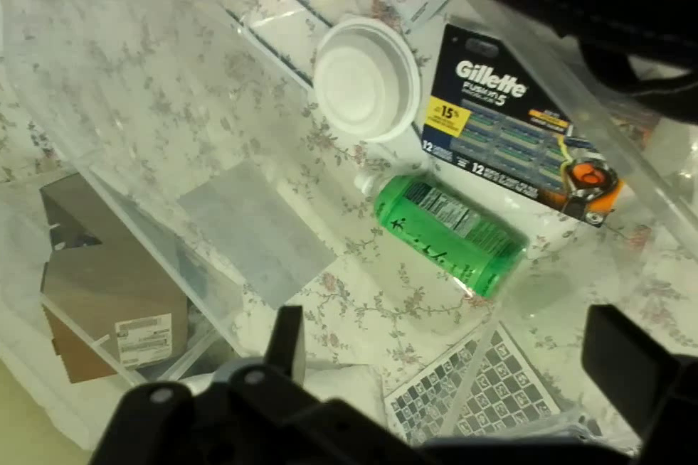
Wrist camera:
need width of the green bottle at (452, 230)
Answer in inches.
2.8 inches

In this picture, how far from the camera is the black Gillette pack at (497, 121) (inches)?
17.7 inches

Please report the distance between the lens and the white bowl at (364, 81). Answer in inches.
19.6 inches

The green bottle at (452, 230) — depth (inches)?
20.0 inches

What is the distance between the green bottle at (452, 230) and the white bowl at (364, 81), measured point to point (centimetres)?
16.7 centimetres

